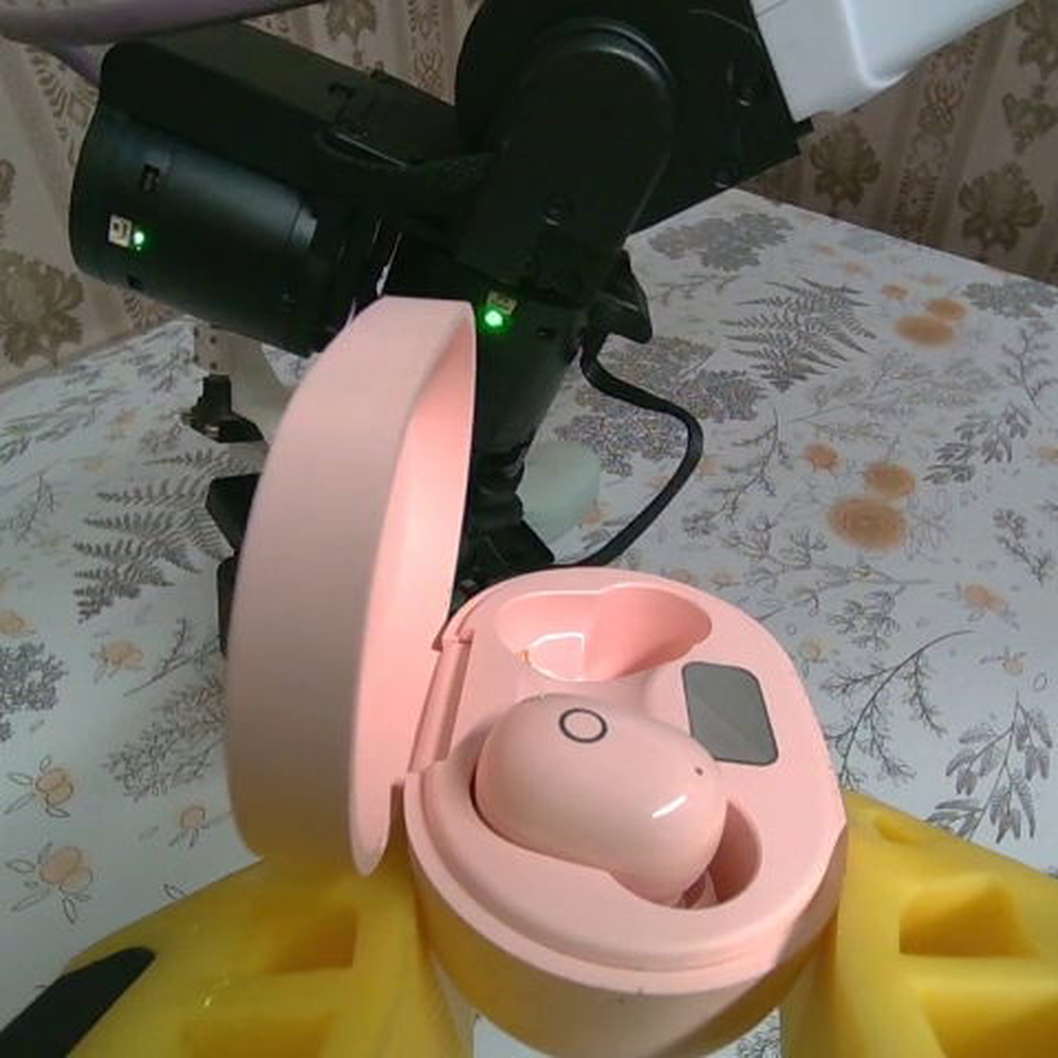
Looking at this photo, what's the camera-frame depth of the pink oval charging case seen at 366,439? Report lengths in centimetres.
6 centimetres
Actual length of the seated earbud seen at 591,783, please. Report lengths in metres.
0.02 metres
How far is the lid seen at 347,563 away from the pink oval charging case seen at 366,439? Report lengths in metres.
0.01 metres
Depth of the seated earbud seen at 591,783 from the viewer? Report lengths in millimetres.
67 millimetres
